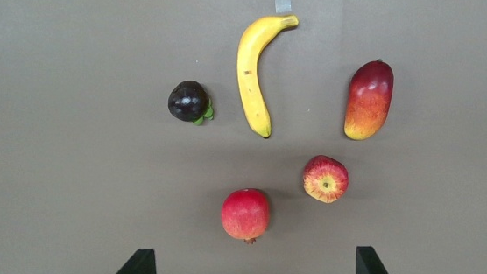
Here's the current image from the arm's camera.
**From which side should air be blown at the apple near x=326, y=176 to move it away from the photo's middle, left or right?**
Left

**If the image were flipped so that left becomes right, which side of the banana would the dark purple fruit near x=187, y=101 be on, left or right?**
Right

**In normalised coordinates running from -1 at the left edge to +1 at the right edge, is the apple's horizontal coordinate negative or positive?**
Positive

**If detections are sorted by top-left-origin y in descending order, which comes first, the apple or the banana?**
The apple

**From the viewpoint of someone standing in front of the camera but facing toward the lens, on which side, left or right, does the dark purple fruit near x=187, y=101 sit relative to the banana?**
Right

